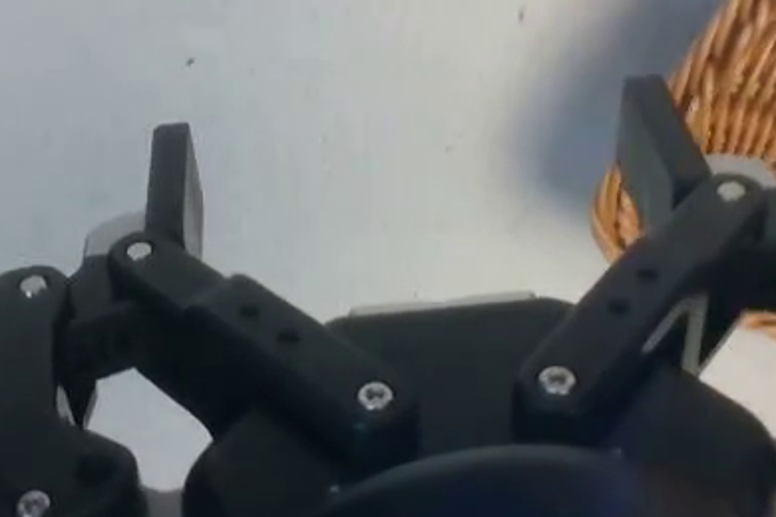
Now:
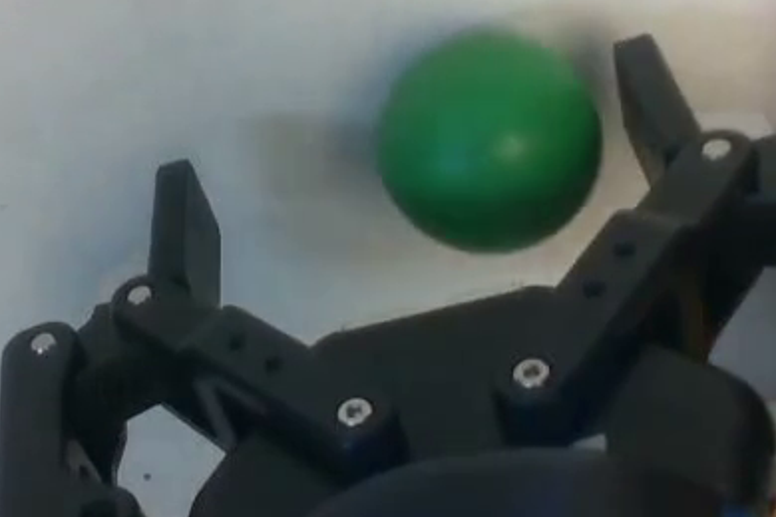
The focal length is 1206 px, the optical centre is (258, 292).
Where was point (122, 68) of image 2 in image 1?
out of view
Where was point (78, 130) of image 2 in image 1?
out of view
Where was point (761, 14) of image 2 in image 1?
out of view
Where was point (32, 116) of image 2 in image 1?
out of view
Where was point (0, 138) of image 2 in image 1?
out of view
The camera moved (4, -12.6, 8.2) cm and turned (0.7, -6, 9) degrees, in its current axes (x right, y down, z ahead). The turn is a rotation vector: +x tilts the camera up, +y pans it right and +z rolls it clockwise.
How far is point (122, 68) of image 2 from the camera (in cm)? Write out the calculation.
Match in image 1: out of view, so can't triangulate
Estimated depth ≈ 26.0 cm
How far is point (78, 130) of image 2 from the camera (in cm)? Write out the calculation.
Match in image 1: out of view, so can't triangulate
Estimated depth ≈ 27.1 cm
